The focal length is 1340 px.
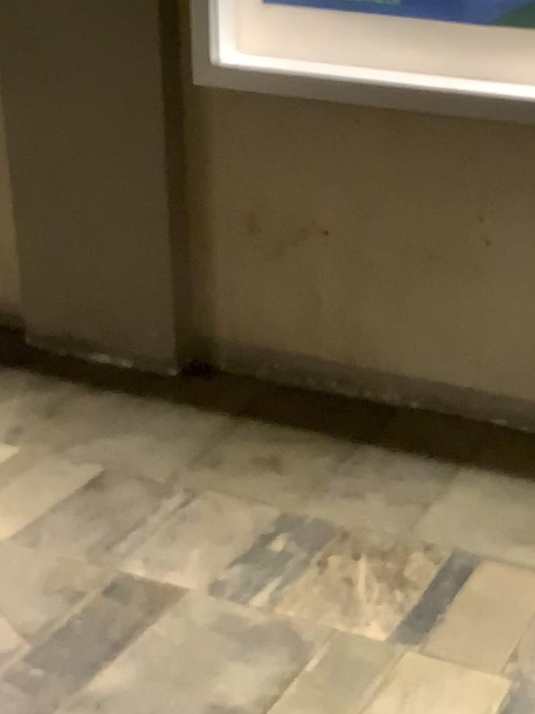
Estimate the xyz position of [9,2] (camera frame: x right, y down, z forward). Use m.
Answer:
(-0.59, -0.82, 3.19)

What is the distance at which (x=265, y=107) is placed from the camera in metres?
3.05

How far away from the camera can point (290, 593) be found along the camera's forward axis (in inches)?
95.2

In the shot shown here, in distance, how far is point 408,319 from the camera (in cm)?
307

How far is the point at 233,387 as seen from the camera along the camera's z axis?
328 cm

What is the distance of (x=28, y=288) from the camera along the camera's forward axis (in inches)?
137

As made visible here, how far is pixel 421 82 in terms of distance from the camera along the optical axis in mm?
2680

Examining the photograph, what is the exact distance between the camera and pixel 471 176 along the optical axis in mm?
2882

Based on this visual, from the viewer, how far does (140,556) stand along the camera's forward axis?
100 inches

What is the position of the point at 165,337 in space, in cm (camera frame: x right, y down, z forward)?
(-25, -5, 332)

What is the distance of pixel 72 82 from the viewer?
3180 mm
